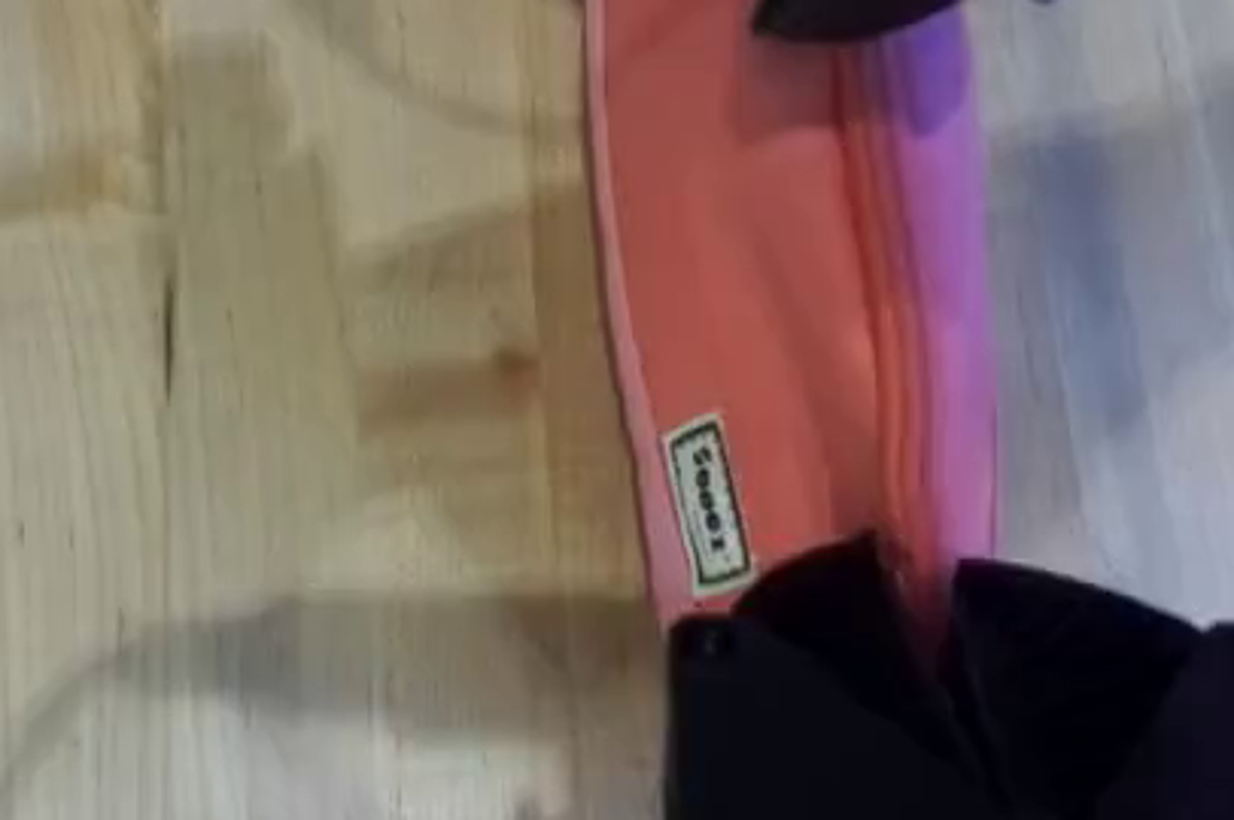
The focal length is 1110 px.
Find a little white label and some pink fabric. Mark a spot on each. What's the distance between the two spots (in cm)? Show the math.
Little white label: at (700, 454), depth ≈ 23.0 cm
Pink fabric: at (788, 153), depth ≈ 21.3 cm
Offset across the image ≈ 5.9 cm
Depth offset = 23.0 − 21.3 = 1.7 cm
Distance = √(offset across the image² + depth offset²) = √(5.9² + 1.7²) = 6.1 cm
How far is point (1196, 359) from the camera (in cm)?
29.9
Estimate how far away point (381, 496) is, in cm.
27.1
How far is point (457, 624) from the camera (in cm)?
26.6
